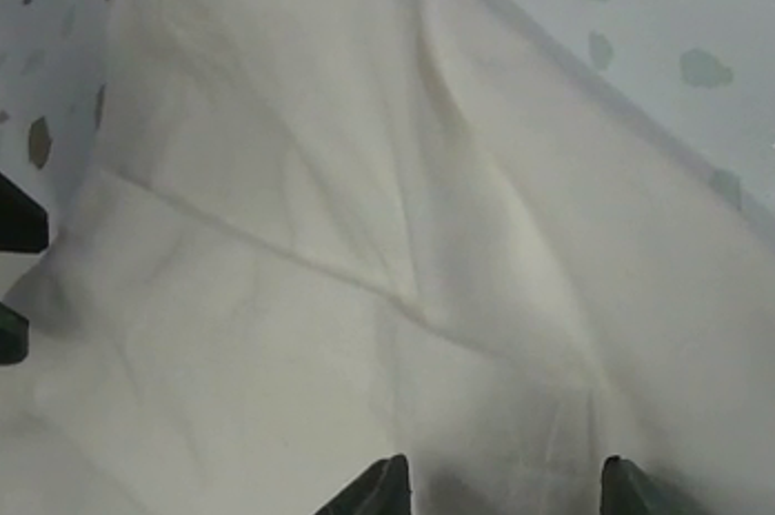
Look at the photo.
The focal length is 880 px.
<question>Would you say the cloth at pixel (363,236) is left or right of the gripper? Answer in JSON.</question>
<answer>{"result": "left"}</answer>
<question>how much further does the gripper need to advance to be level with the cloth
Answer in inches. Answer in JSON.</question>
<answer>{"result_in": 2.6}</answer>
